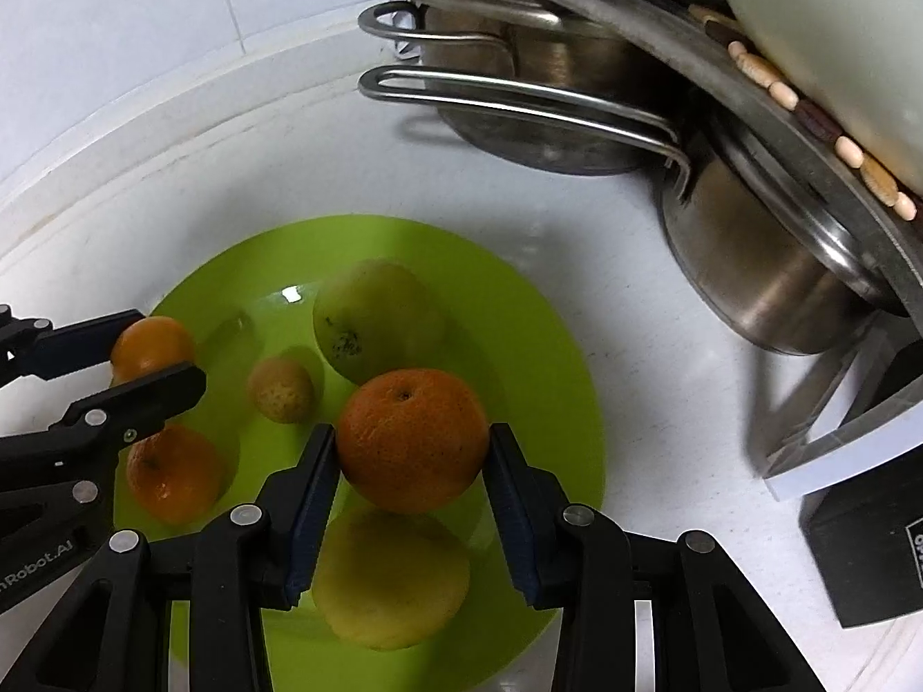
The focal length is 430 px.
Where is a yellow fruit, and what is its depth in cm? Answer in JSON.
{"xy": [392, 577], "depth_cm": 9.9}
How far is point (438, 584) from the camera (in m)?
0.10
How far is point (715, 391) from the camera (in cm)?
16.3
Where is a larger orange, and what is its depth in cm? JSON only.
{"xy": [412, 439], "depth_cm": 9.8}
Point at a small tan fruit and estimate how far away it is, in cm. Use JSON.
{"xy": [281, 389], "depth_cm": 15.5}
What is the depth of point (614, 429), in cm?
16.2
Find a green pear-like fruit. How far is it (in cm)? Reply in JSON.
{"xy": [374, 318], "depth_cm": 14.3}
